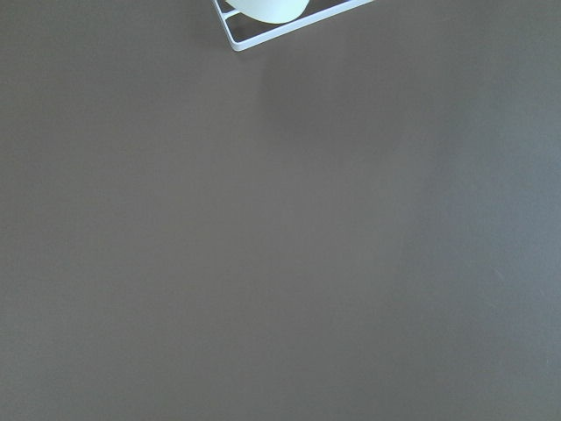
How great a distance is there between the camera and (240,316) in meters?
0.33

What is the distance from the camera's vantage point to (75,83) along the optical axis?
12.68 inches

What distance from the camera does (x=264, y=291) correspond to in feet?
1.09

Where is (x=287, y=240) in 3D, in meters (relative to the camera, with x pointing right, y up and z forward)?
(0.006, -0.023, 0.336)

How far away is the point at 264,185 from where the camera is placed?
0.33 metres

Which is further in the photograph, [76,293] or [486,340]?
[486,340]

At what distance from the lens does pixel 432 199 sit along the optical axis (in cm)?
34.7

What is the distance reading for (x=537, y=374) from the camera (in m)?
0.35

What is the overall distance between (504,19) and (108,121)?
0.35 metres

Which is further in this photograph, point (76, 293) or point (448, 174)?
point (448, 174)

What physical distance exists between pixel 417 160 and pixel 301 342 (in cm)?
18.1

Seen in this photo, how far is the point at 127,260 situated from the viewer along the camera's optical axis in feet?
1.06

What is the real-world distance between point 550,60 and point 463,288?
21.5cm

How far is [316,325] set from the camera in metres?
0.34

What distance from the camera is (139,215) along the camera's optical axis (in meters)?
0.33

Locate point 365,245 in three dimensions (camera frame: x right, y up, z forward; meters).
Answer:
(0.071, -0.027, 0.341)

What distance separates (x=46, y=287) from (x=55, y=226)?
0.05 metres

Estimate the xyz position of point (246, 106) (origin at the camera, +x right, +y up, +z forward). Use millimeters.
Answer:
(-28, 87, 334)

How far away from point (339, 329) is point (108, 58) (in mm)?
289

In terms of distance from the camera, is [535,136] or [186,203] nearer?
[186,203]

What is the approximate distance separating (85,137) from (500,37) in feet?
1.18
